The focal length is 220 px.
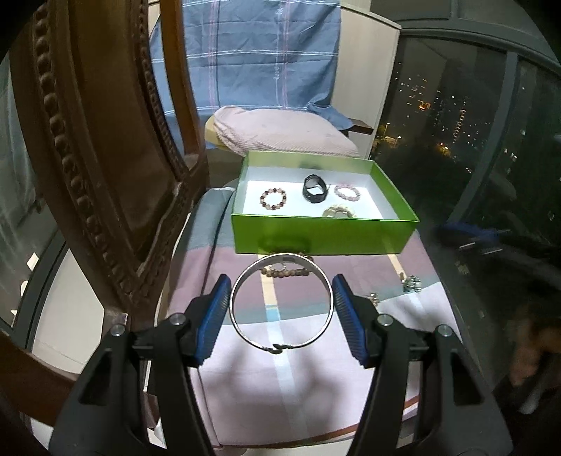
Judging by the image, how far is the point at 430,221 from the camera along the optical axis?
803mm

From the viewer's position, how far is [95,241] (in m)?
0.10

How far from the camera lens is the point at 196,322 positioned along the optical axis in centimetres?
7.4

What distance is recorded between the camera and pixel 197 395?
14.9 centimetres

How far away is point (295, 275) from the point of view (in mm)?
282

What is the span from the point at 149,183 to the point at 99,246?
95 millimetres

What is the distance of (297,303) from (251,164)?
11.32 inches

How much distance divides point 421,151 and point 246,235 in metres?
0.99

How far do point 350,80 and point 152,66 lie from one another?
42.83 inches

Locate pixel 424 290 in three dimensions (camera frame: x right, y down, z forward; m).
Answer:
(0.223, 0.104, 0.266)

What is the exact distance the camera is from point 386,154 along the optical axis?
3.673 ft

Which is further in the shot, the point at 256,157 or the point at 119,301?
the point at 256,157

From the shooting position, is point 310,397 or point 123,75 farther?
point 310,397

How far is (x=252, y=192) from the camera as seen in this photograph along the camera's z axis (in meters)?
0.42

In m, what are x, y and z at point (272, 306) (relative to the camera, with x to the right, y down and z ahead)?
(-0.009, 0.100, 0.245)

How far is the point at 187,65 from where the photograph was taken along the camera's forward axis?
23.9cm

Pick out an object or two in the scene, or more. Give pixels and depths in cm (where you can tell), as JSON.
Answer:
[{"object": "pale bracelet", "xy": [338, 212]}, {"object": "pink bracelet", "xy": [347, 192]}, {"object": "large silver bangle", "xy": [281, 302]}, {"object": "black watch", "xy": [315, 189], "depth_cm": 43.6}, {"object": "dark beaded bracelet", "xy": [274, 199]}, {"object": "brown beaded bracelet", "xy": [283, 273]}]

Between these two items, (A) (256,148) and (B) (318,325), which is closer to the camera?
(B) (318,325)
